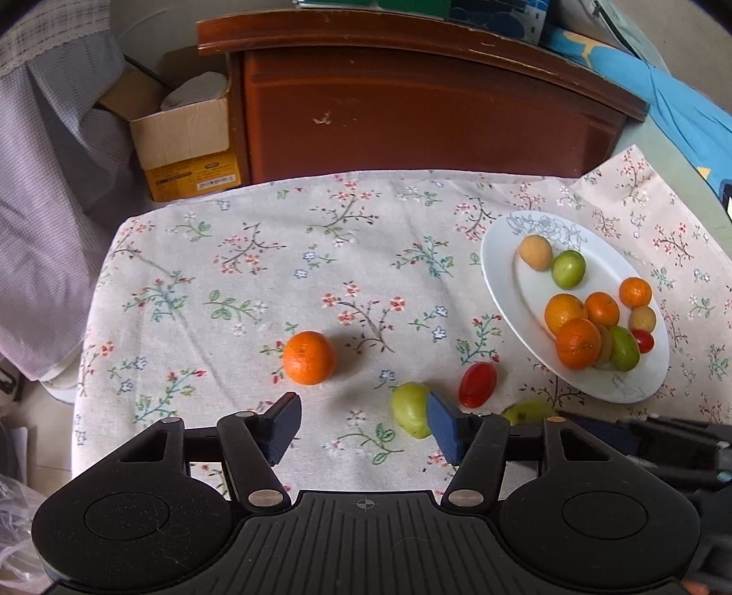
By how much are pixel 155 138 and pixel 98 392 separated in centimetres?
31.1

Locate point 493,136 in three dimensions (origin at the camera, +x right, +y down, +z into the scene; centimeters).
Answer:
(12.9, -18.5, 29.9)

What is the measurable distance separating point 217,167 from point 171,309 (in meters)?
0.267

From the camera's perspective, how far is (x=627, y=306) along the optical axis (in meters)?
0.252

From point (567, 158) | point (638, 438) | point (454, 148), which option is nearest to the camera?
point (638, 438)

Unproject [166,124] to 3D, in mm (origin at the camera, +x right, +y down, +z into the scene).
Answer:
(-236, -226, 304)

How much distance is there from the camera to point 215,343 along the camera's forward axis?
0.201 meters

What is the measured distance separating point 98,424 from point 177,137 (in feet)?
1.091

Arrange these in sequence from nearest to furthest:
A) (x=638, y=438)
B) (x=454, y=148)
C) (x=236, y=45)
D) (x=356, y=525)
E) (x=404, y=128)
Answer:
1. (x=356, y=525)
2. (x=638, y=438)
3. (x=236, y=45)
4. (x=404, y=128)
5. (x=454, y=148)

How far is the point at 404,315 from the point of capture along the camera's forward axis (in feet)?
0.746

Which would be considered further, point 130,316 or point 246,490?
point 130,316

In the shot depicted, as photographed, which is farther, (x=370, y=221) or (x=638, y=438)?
(x=370, y=221)

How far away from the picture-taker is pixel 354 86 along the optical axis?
232mm

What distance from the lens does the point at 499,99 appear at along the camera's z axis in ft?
0.858

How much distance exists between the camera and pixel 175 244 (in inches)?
9.67

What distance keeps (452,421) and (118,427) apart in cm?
18.4

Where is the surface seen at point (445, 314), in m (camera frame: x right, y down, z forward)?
(0.053, -0.001, 0.231)

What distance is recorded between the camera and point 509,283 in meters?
0.243

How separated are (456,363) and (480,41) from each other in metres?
0.254

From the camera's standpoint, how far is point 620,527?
0.135 ft

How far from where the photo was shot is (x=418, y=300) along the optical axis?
235 millimetres

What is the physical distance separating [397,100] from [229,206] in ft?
0.567

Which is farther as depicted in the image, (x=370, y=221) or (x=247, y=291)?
(x=370, y=221)
